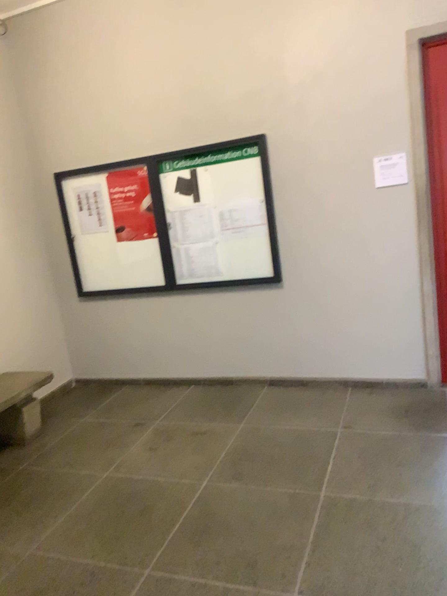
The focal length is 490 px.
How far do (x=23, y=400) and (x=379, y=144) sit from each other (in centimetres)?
313

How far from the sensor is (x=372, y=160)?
347 centimetres

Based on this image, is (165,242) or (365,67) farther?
(165,242)

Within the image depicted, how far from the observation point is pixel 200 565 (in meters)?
2.21

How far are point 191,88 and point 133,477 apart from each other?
9.29 ft

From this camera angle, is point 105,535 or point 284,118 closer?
point 105,535

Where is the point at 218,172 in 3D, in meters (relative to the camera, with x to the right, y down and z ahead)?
(-0.03, -0.94, 3.88)

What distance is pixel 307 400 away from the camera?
146 inches

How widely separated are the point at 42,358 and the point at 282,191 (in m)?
2.62

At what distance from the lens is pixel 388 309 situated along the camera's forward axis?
364 centimetres

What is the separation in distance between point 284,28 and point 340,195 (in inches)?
49.0

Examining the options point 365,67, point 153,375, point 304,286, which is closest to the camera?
point 365,67

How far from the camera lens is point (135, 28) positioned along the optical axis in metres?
3.89

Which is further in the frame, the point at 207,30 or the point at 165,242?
the point at 165,242

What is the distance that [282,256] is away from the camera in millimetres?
3848

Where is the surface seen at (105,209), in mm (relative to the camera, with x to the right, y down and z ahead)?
(-1032, -719, 4328)

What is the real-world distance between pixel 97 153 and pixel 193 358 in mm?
1938

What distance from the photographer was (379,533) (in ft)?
7.39

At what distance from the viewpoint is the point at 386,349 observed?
12.2 ft

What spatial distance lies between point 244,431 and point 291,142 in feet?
6.89

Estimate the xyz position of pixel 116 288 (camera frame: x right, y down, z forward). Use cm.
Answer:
(-95, -2, 442)

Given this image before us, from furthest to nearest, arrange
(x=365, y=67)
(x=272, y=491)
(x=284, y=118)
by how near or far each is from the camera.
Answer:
(x=284, y=118) → (x=365, y=67) → (x=272, y=491)

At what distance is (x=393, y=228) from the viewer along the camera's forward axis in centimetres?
351
